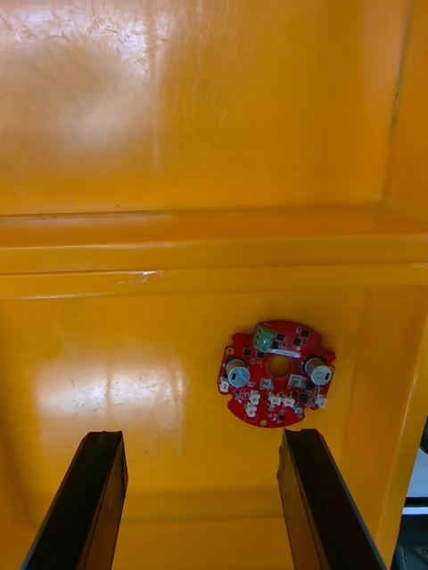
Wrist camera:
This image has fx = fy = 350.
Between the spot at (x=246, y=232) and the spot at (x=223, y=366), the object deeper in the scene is the spot at (x=223, y=366).
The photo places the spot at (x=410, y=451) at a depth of 0.234 meters.
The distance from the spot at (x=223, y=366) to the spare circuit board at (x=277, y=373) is 0.045 meters.
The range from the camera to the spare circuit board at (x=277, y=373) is 0.280 meters.
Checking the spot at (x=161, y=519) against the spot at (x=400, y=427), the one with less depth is the spot at (x=400, y=427).
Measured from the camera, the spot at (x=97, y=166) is 0.227 meters away.
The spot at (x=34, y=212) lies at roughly 0.236 meters from the camera.
